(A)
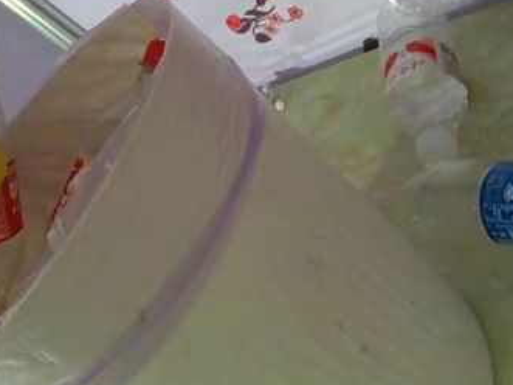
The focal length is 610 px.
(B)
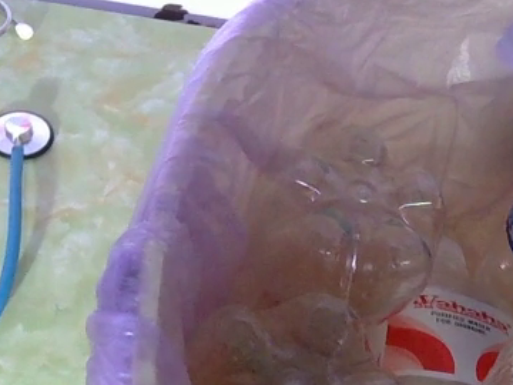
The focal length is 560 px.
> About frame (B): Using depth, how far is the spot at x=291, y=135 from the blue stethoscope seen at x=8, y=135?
roughly 34.2cm
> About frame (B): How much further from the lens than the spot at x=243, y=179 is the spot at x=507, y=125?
9.4cm, approximately.
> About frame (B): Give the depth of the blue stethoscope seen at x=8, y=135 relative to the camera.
Estimated at 44.1cm.
